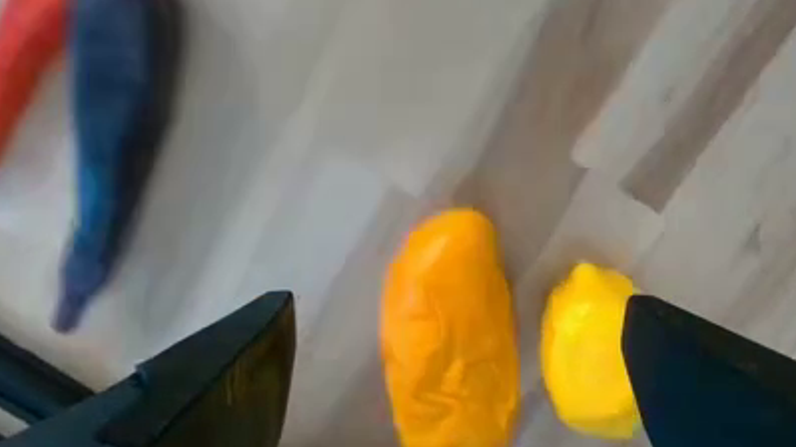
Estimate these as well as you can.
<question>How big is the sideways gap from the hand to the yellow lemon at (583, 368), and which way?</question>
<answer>0.053 meters to the right</answer>
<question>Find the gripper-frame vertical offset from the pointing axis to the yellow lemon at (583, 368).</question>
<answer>0.081 meters down</answer>
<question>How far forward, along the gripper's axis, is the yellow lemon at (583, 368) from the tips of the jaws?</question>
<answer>0.110 meters</answer>
